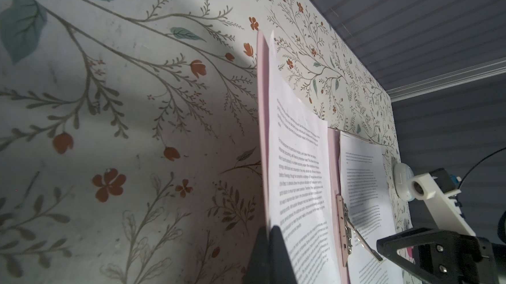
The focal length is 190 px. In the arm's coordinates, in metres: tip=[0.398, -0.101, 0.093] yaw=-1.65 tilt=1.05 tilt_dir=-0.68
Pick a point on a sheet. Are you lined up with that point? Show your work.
Sheet: pixel (376, 279)
Spot straight below the gripper: (194, 225)
Gap right in the image ≈ 0.345 m
Gap up in the image ≈ -0.110 m
Image right, in the arm's axes = (cos(yaw), sin(yaw)) = (cos(-1.65), sin(-1.65)) = (-0.079, -0.997)
Image up, in the arm's axes = (-sin(yaw), cos(yaw)) = (0.997, -0.079)
Move = gap right × image right + gap up × image up = 0.345 × (-0.079, -0.997) + (-0.110) × (0.997, -0.079) = (-0.137, -0.335) m
New position = tip + move = (0.398, -0.101) + (-0.137, -0.335) = (0.261, -0.436) m
Length of the move = √((-0.137)² + (-0.335)²) = 0.362 m
Lined up (within 0.02 m)? 0.362 ≥ 0.02, so no
